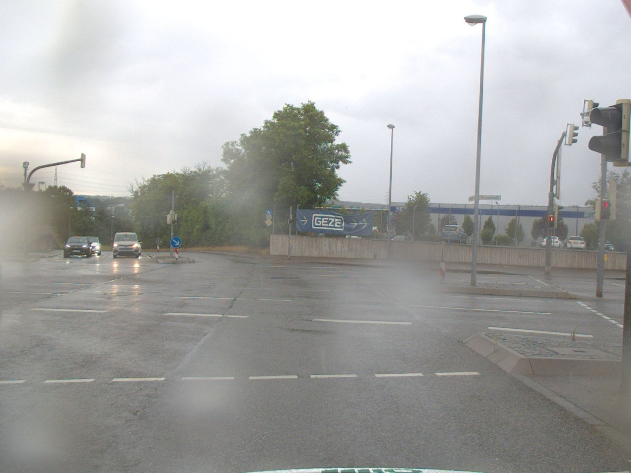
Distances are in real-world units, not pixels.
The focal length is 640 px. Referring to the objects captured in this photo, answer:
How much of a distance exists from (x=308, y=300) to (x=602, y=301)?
25.9 feet

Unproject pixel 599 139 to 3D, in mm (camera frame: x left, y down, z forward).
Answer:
(-2863, -932, 6321)

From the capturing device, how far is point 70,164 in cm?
4186

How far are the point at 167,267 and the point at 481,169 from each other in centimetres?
1664

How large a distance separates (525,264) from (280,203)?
26051mm

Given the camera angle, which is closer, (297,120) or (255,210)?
(297,120)

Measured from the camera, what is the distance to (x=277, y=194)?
4834cm

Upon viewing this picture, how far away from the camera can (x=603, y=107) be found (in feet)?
20.9

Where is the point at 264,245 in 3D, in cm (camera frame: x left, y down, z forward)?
(424, 71, 5320)

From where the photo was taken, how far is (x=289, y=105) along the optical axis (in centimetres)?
4922

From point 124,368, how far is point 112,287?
1236 centimetres

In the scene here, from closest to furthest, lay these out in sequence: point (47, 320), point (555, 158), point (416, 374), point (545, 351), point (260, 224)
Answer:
1. point (416, 374)
2. point (545, 351)
3. point (47, 320)
4. point (555, 158)
5. point (260, 224)

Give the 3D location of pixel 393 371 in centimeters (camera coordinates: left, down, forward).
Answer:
(-89, 147, 725)

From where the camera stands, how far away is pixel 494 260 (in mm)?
34883

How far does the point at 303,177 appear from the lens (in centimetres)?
4846

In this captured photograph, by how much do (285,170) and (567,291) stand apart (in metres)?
33.2

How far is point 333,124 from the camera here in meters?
50.1

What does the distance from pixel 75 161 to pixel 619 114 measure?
40.4 meters

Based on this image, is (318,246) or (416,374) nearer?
(416,374)

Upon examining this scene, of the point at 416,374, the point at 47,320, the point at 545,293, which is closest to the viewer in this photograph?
the point at 416,374

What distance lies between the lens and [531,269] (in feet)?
106

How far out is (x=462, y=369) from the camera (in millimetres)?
7278
